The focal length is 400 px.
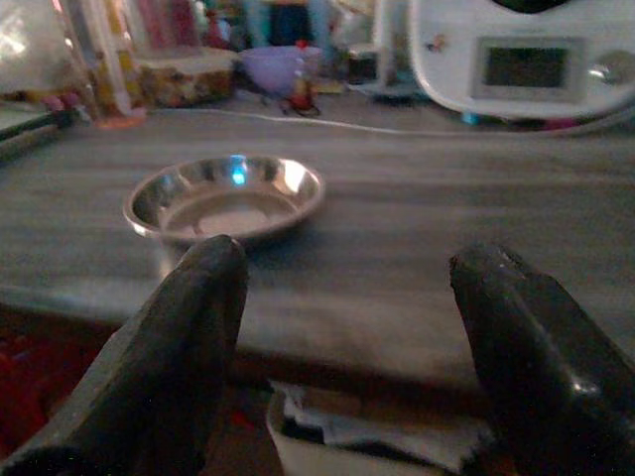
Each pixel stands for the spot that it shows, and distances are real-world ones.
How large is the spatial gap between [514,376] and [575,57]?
0.505 m

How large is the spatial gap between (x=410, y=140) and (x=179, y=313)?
432 mm

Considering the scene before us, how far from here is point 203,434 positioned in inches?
2.79

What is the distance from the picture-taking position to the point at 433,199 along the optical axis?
0.325 metres

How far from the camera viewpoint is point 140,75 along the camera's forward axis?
0.538 metres

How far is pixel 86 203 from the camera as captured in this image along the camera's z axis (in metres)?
0.345

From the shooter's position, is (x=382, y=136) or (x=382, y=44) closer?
(x=382, y=136)

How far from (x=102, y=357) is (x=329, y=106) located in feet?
1.883

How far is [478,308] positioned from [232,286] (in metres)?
0.053

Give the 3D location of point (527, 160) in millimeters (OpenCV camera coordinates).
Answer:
(208, -70, 394)

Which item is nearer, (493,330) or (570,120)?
(493,330)

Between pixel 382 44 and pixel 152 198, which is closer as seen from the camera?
pixel 152 198

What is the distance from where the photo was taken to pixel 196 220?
29.9 centimetres

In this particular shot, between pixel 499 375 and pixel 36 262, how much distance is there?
0.293 m

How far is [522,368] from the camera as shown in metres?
0.067

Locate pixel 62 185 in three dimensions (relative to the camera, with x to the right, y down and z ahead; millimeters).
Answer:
(-244, -43, 382)

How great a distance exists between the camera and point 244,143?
47.6 cm

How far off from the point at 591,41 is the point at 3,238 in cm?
59.8

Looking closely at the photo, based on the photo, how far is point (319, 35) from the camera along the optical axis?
703 mm

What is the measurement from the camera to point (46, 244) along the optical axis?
28.5cm

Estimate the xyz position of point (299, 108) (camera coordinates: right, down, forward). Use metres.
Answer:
(-0.025, -0.176, 0.575)

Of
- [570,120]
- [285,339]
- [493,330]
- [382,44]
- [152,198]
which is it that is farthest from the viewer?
[382,44]

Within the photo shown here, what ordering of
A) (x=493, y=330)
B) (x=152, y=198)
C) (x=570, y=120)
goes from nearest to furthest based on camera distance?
(x=493, y=330)
(x=152, y=198)
(x=570, y=120)
